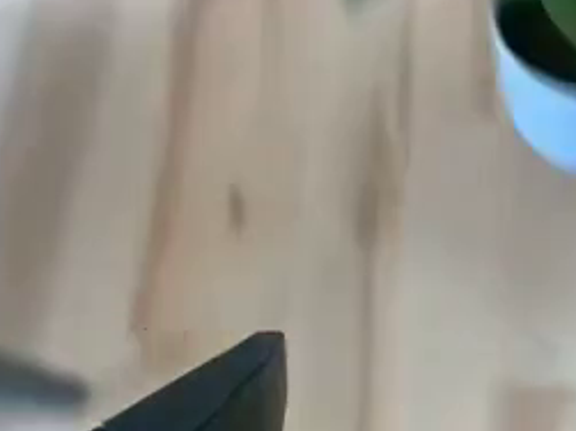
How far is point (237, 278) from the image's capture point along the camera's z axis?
0.366 meters

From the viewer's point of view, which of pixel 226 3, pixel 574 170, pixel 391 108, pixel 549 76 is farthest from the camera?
pixel 226 3

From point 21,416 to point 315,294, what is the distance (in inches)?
6.03

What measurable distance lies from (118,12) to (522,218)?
26.6cm

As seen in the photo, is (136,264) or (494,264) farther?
(136,264)

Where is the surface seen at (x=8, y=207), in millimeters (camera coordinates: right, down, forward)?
(-146, -4, 426)

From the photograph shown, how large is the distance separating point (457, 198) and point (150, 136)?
17.0 cm

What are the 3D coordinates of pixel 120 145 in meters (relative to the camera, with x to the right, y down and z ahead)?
(-0.087, -0.037, 0.418)

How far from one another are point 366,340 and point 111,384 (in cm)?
12.4

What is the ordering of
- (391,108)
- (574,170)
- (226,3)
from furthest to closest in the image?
(226,3)
(391,108)
(574,170)

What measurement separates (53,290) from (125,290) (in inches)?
1.56

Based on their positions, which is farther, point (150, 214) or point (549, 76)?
point (150, 214)

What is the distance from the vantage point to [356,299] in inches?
13.47

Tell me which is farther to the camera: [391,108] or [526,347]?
[391,108]

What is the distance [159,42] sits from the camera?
0.435m

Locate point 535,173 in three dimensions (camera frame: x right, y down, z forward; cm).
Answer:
(11.6, -2.0, 33.5)

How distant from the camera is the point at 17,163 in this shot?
1.429 feet

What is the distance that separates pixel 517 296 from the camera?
0.317 metres

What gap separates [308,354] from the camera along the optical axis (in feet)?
1.115

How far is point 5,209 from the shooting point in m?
0.426

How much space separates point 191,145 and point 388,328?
0.483ft

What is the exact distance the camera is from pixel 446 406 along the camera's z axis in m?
0.311

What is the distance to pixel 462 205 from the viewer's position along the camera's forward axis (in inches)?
13.45
